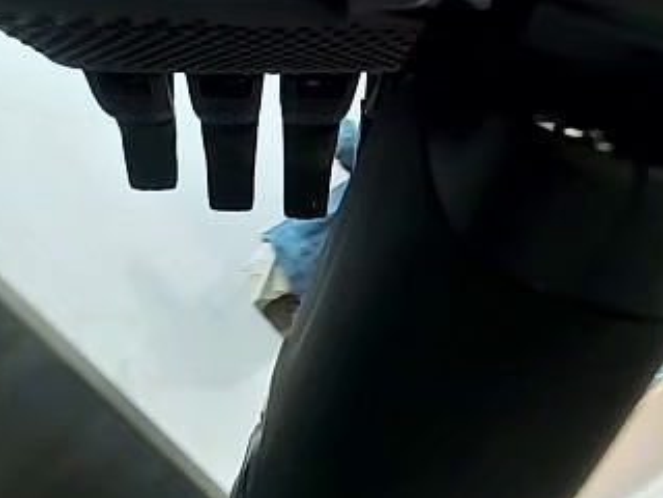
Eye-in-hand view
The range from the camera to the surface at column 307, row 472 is 9.1 centimeters.
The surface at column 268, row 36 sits 7.5 centimeters from the camera.
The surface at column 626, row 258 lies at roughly 6.6 centimeters from the camera.
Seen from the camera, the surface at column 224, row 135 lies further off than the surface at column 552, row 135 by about 10.1 centimeters.
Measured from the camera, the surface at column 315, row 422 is 8.8 centimeters away.
